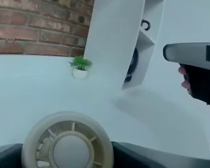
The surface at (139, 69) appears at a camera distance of 68.5 centimetres.
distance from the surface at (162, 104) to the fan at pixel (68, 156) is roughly 53.8 centimetres
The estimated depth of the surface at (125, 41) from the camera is 42.0 centimetres.
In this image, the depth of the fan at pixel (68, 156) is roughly 7.5 centimetres.
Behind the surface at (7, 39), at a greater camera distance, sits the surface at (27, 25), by 4.8 centimetres.
